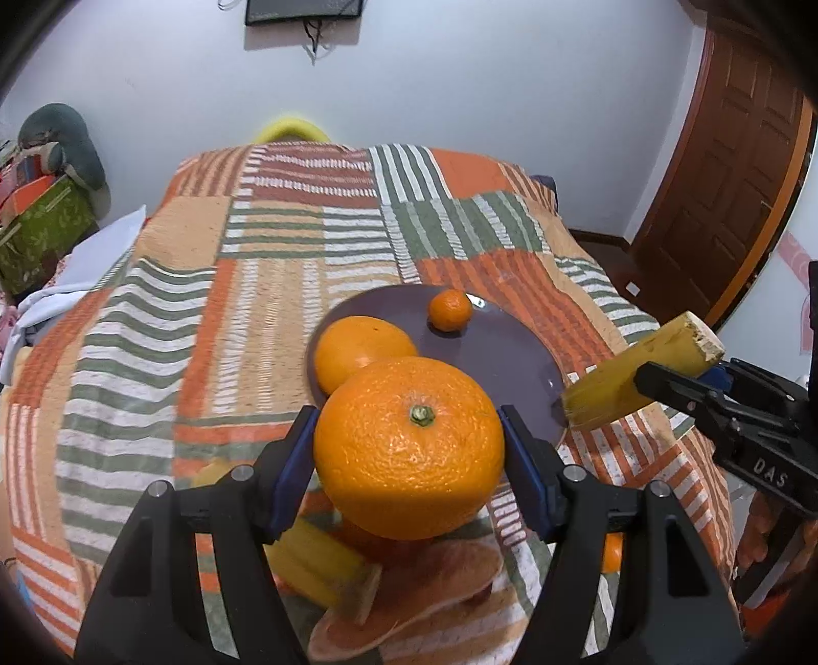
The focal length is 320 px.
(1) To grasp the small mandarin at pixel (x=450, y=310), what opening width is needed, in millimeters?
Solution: Approximately 38 mm
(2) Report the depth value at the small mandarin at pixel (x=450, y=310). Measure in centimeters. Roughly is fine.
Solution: Approximately 25 cm
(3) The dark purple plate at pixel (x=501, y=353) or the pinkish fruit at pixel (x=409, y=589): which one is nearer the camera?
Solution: The pinkish fruit
